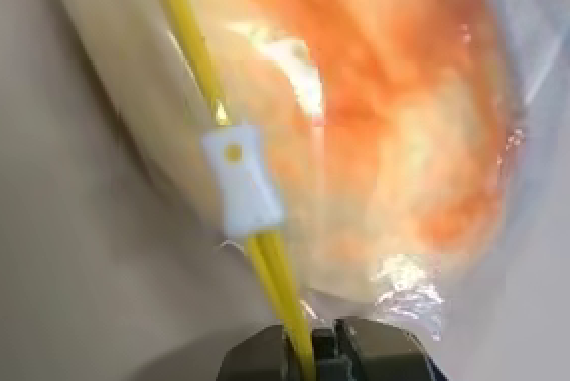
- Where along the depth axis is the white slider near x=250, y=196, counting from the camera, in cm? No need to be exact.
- About 9 centimetres.
